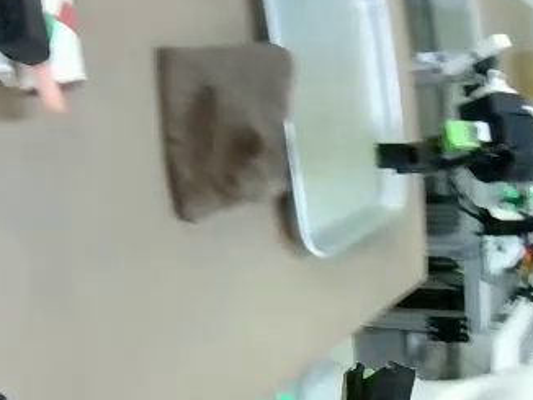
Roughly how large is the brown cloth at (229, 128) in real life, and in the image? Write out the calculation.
Real size ≈ 15.3 cm
Edge pixels: (223, 46), (235, 203)
Size in pixels = √((235 - 223)² + (203 - 46)²) = 157 px
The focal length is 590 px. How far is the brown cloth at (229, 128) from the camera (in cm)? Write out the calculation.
Distance = focal length · real size / size in pixels = 590 · 15.3 / 157 = 57.5 cm
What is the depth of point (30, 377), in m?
0.427
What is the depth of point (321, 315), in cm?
72.8
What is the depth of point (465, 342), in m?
1.939
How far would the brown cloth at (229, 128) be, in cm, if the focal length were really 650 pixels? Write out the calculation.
Distance = focal length · real size / size in pixels = 650 · 15.3 / 157 = 63.3 cm
